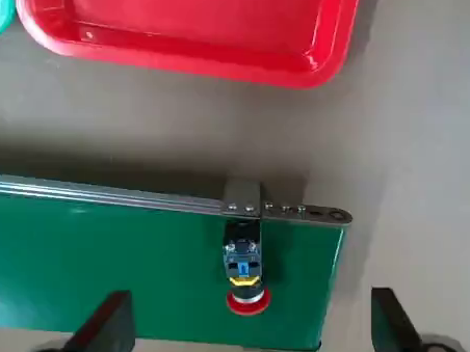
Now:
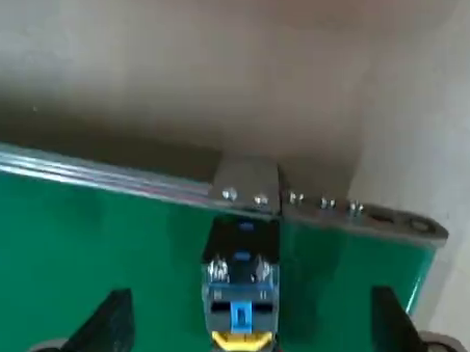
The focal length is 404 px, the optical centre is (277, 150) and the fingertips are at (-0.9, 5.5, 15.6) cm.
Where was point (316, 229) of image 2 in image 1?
[279, 223]
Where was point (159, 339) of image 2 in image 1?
[199, 285]
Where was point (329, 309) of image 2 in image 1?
[289, 264]
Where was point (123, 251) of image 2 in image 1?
[175, 241]
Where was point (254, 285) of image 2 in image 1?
[248, 253]
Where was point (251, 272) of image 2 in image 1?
[246, 248]
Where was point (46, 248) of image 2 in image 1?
[130, 241]
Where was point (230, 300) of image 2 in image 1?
[237, 262]
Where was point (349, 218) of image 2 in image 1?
[298, 215]
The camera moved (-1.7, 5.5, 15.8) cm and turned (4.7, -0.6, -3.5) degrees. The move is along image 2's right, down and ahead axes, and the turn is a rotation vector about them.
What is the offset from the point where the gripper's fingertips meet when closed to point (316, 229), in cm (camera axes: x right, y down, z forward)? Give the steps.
Match in image 1: (279, 223)
Lens distortion: small
With the camera's turn undone = (279, 223) rotated by (-4.7, 0.6, 3.5) degrees = (278, 258)
Parallax in x = 278 - 316 = -38 px
Pixels from centre = 278 - 277 = 1 px
Depth = (focal length * move right - pixels from centre * move ahead) / parallax = (404 * (-1.7) - 1 * 15.8) / (-38) = (-686.8 - 15.8) / (-38) = -702.6 / (-38) = 18.5 cm
Right of the camera = (x - centre x) * depth / focal length = (316 - 277) * 18.5 / 404 = 1.8 cm
Down from the camera = (y - centre y) * depth / focal length = (229 - 150) * 18.5 / 404 = 3.6 cm
Offset = (right, down, depth) - fingertips = (1.8, 3.6, 18.5) - (-0.9, 5.5, 15.6) = (2.7, -1.9, 2.9) cm
Between the fingers? no
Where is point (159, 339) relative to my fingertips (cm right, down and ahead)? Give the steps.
Match in image 1: (199, 285)
Lens distortion: small
With the camera's turn undone = (199, 285) rotated by (-4.7, 0.6, 3.5) degrees = (192, 318)
Parallax in x = 192 - 159 = 33 px
Pixels from centre = 192 - 277 = -85 px
Depth = (focal length * move right - pixels from centre * move ahead) / parallax = (404 * (-1.7) - (-85) * 15.8) / 33 = (-686.8 - (-1343)) / 33 = 656.2 / 33 = 19.9 cm
Right of the camera ~ -5.9 cm
Down from the camera ~ 9.4 cm
Offset = (right, down, depth) - fingertips = (-5.9, 9.4, 19.9) - (-0.9, 5.5, 15.6) = (-5.0, 3.9, 4.3) cm
Between the fingers? no
